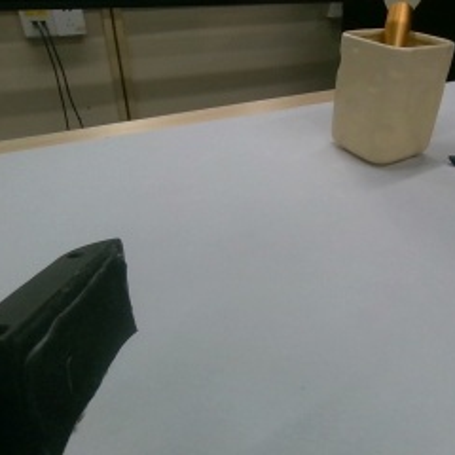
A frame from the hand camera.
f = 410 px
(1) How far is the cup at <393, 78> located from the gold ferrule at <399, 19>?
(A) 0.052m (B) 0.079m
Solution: (B)
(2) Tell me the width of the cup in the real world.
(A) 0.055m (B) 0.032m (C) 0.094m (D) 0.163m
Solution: (C)
